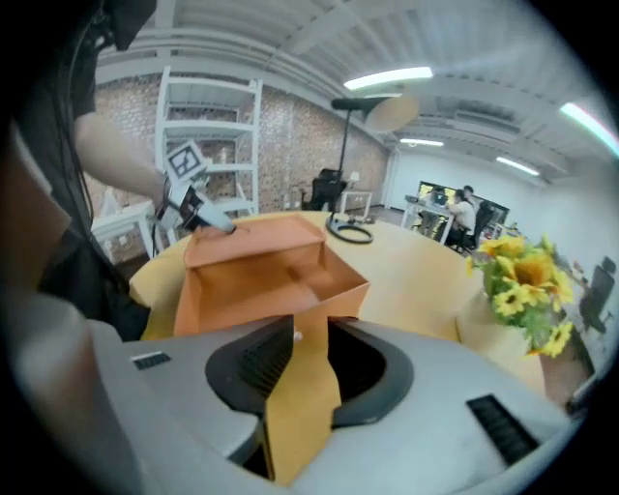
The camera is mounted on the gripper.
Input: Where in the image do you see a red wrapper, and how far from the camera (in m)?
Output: I can't spot any red wrapper.
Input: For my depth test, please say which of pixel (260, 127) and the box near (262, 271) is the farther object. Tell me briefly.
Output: I'd go with pixel (260, 127).
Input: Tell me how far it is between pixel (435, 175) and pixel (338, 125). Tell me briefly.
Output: approx 3.44 m
